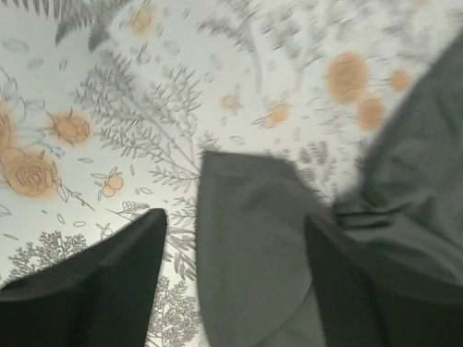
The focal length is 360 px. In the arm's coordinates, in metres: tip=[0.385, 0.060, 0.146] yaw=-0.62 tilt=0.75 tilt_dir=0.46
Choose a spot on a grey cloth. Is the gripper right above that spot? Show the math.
Grey cloth: at (258, 305)
Spot straight below the gripper: (165, 163)
Offset right in the image ≈ 0.073 m
Offset up in the image ≈ -0.128 m
Image right, in the arm's axes = (cos(yaw), sin(yaw)) = (cos(-0.62), sin(-0.62)) = (0.814, -0.581)
Image up, in the arm's axes = (-sin(yaw), cos(yaw)) = (0.581, 0.814)
Move = offset right · image right + offset up · image up = 0.073 · (0.814, -0.581) + (-0.128) · (0.581, 0.814) = (-0.015, -0.147) m
Target = tip + move = (0.385, 0.060) + (-0.015, -0.147) = (0.370, -0.087) m
Length of the move = √((-0.015)² + (-0.147)²) = 0.148 m
Lined up (within 0.02 m)? 0.148 ≥ 0.02, so no
